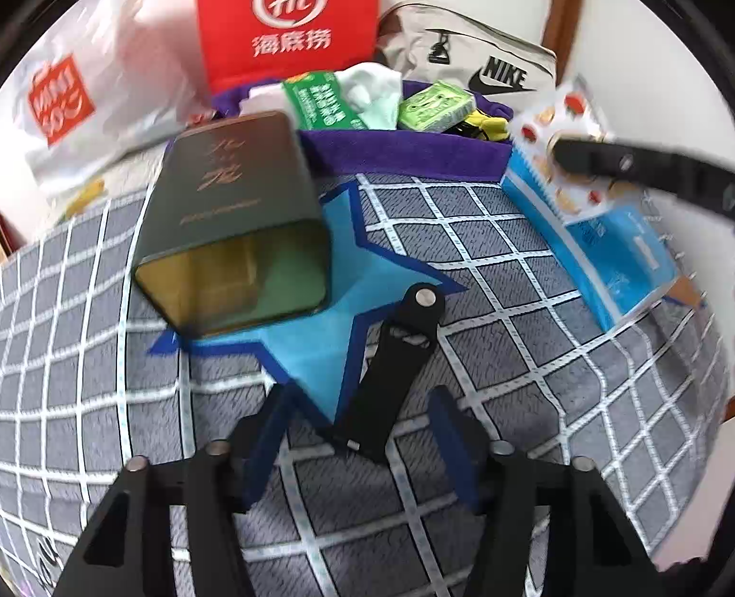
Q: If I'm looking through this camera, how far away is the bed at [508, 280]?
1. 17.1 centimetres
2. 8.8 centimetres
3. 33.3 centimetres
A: 1
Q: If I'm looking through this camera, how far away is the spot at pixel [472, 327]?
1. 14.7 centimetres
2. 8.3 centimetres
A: 1
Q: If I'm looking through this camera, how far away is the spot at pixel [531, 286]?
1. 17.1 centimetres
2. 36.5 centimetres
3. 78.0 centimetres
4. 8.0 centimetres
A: 1
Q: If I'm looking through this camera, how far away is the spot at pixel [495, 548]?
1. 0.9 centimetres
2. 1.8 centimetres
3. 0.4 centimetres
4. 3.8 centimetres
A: 4
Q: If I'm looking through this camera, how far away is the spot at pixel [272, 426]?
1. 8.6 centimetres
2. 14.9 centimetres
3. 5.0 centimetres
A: 1
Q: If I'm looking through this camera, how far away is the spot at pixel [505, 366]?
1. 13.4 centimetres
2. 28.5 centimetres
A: 1
